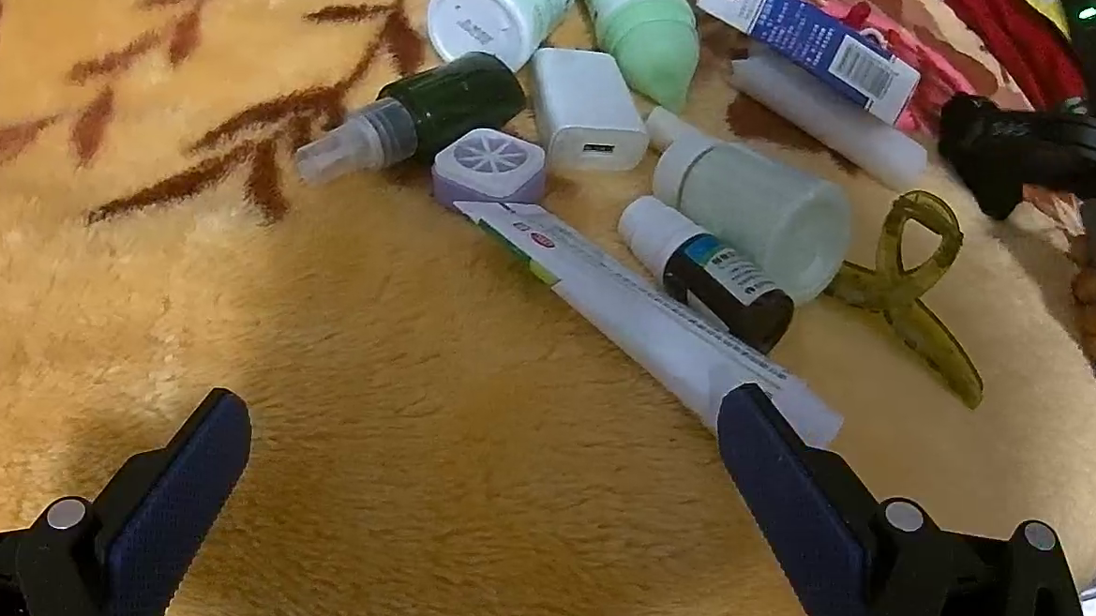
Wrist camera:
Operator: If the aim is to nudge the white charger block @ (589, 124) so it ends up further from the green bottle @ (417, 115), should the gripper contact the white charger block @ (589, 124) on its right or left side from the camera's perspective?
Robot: left
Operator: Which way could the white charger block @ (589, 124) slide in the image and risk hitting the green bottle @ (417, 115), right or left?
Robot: left
